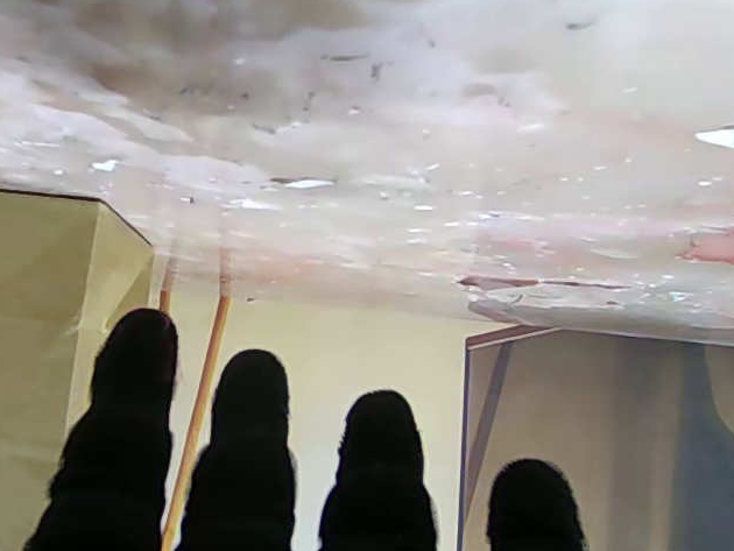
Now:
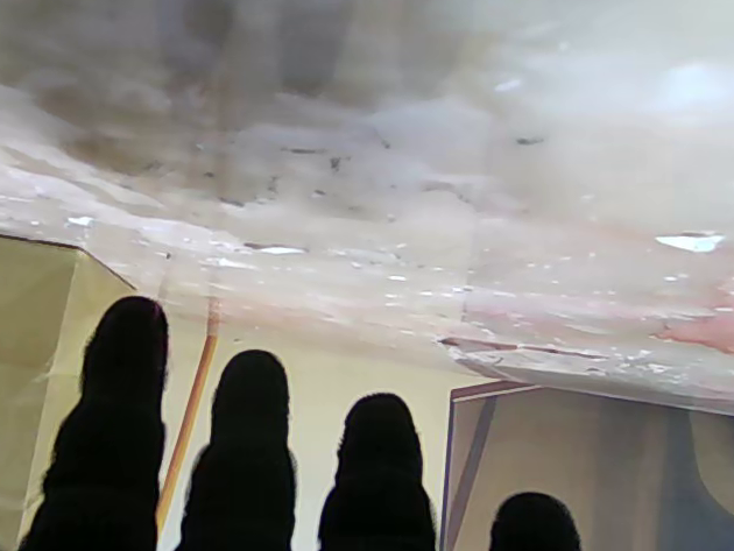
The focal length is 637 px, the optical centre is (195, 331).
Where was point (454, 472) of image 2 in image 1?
[472, 422]
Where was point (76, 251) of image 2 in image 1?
[97, 203]
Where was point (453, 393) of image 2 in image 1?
[468, 341]
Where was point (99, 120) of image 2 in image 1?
[137, 38]
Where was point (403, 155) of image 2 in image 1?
[448, 54]
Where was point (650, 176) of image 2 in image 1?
[698, 58]
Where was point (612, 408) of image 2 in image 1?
[627, 347]
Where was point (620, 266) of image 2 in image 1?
[654, 172]
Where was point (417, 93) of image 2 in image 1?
out of view
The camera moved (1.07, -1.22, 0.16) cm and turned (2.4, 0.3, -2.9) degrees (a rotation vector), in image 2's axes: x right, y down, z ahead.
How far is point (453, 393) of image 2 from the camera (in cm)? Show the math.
Match in image 1: (468, 341)
Lens distortion: small
Corrected for the turn = (468, 341) rotated by (-2.4, -0.3, 2.9) degrees = (463, 381)
Shift in y = 381 − 393 = -12 px
Pixels from centre = 381 − 331 = 50 px
Depth = (focal length × move down − pixels from centre × move ahead) ÷ shift = (637 × (-1.22) − 50 × 0.16) ÷ (-12) = (-777.14 − 8) ÷ (-12) = -785.14 ÷ (-12) = 65.4 cm
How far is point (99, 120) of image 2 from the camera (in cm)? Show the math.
Match in image 1: (137, 38)
Lens distortion: small
Corrected for the turn = (137, 38) rotated by (-2.4, -0.3, 2.9) degrees = (149, 67)
Shift in y = 67 − 120 = -53 px
Pixels from centre = 67 − 331 = -264 px
Depth = (focal length × move down − pixels from centre × move ahead) ÷ shift = (637 × (-1.22) − (-264) × 0.16) ÷ (-53) = (-777.14 − (-42.24)) ÷ (-53) = -734.9 ÷ (-53) = 13.9 cm
